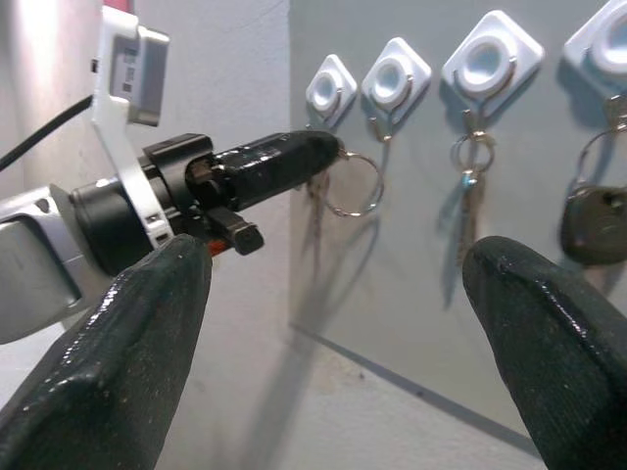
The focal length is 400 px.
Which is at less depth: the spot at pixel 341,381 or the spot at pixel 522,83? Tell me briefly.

Should be the spot at pixel 522,83.

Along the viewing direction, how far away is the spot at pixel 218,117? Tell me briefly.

0.436m.

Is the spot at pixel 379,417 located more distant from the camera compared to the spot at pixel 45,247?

Yes

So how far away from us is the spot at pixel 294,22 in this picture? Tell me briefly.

Estimated at 0.318m.

